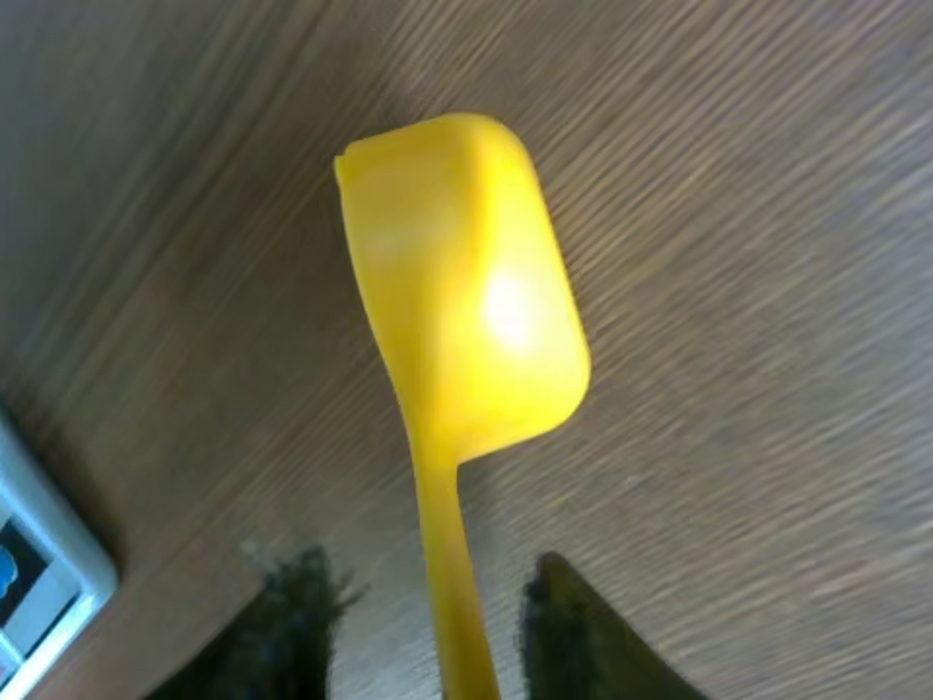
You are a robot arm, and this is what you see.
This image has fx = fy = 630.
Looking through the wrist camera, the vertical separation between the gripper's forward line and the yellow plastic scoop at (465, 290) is thirty-one millimetres up.
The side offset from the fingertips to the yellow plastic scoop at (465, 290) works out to six millimetres to the right.
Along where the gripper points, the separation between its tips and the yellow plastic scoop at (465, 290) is forty-two millimetres.
